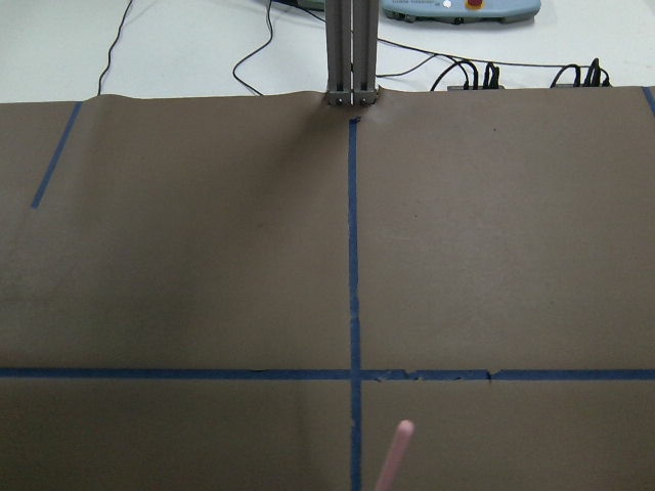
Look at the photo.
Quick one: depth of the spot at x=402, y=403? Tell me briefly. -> 0.444 metres.
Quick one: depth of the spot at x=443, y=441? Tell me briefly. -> 0.424 metres.
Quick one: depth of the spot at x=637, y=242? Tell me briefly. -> 0.521 metres.
